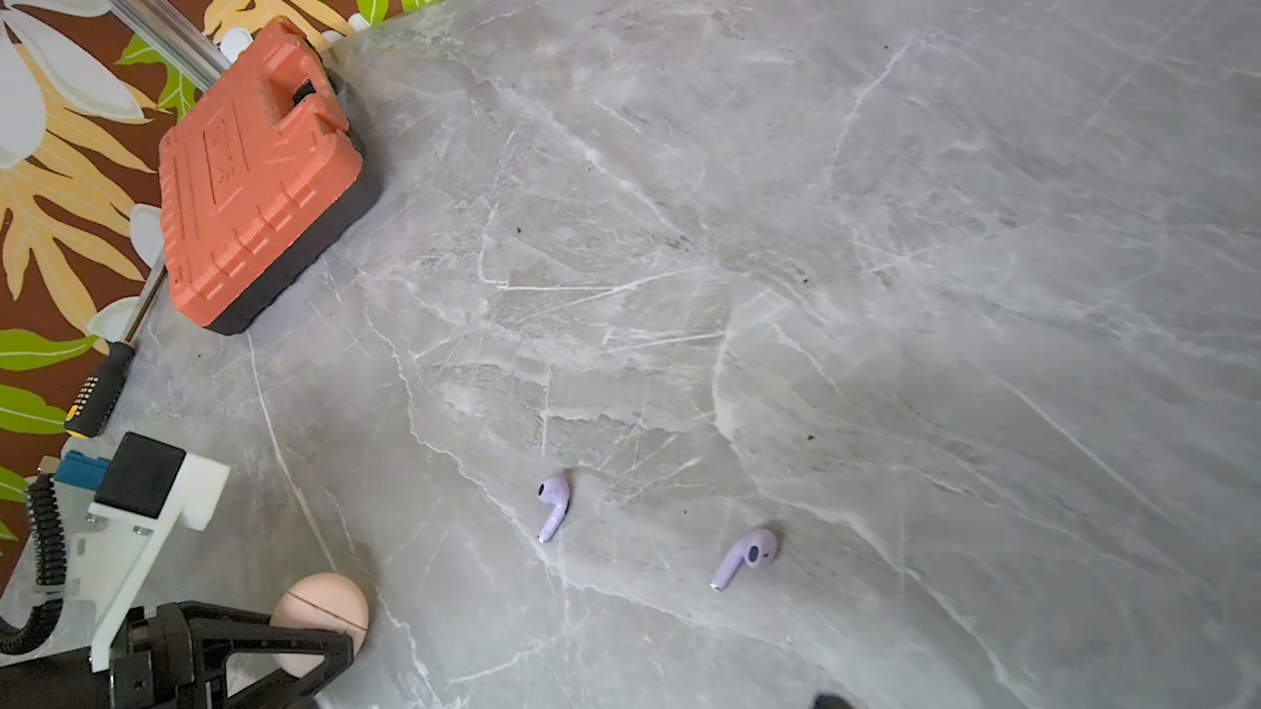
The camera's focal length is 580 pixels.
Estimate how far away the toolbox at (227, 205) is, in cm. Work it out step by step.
Physical size ≈ 19.4 cm
Endpoints: (165, 266), (336, 99)
Size in the image = √((336 - 165)² + (266 - 99)²) = 239 px
Distance = focal length · physical size / size in the image = 580 · 19.4 / 239 = 47.1 cm
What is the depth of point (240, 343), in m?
0.500
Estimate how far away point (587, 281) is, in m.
0.343
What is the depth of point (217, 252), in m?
0.455
